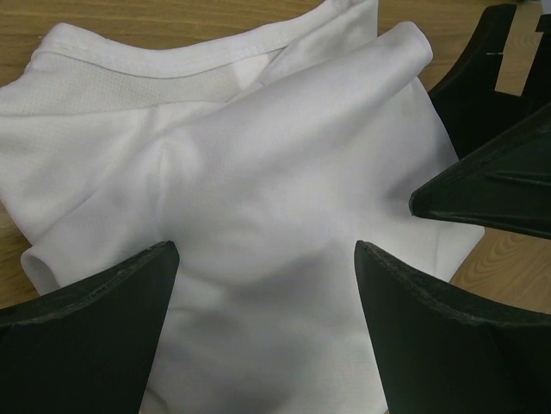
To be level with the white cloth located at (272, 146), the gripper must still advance 1.3 in.
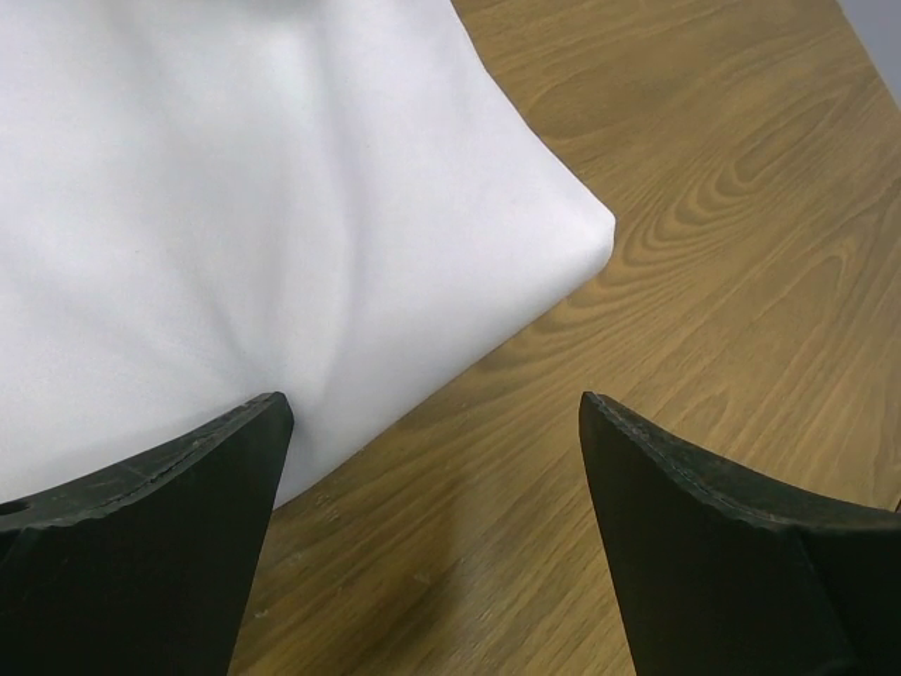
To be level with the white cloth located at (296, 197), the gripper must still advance 2.2 in.
